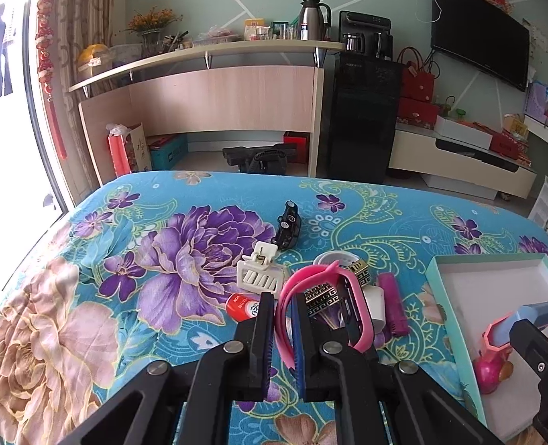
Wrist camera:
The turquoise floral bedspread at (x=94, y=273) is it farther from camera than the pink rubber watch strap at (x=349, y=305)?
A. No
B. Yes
B. Yes
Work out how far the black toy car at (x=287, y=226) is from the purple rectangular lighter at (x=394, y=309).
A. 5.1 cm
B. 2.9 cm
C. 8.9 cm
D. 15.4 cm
D. 15.4 cm
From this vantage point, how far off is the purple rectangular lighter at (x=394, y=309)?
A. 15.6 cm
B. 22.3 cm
B. 22.3 cm
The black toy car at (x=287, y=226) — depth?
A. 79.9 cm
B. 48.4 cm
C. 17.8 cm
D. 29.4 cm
D. 29.4 cm
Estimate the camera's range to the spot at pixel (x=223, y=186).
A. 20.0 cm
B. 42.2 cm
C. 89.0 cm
B. 42.2 cm
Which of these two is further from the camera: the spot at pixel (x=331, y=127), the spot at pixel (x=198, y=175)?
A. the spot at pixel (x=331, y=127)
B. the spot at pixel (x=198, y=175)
A. the spot at pixel (x=331, y=127)
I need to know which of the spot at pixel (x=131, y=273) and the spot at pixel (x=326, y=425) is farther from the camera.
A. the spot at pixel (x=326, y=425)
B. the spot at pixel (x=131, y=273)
B. the spot at pixel (x=131, y=273)
